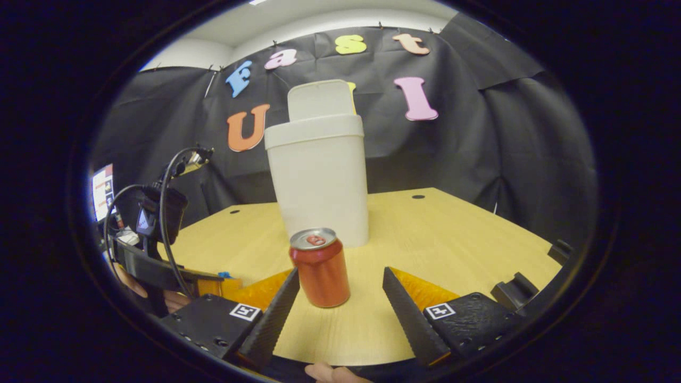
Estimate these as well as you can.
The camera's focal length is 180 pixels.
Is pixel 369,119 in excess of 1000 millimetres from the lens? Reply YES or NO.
NO

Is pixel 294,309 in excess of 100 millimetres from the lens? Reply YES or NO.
YES

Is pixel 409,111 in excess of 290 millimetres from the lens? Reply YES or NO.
YES

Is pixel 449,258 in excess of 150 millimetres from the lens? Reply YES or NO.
YES

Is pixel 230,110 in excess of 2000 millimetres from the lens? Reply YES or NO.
NO

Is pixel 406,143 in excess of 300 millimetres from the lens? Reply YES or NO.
YES

